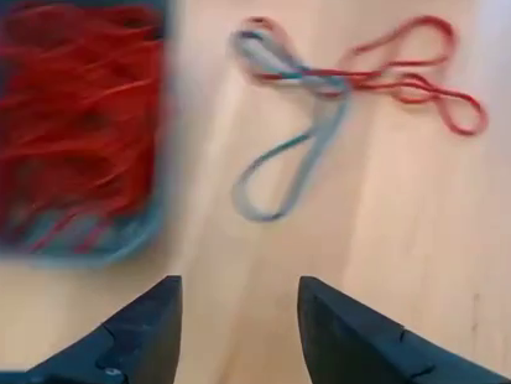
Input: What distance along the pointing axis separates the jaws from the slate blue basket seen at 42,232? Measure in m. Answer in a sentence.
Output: It's 0.100 meters.
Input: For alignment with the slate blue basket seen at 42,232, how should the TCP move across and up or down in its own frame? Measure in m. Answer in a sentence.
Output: It's 0.097 meters left and 0.021 meters down.
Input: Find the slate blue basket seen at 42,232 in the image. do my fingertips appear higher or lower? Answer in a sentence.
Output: In the image, the fingertips appear lower than the slate blue basket seen at 42,232.
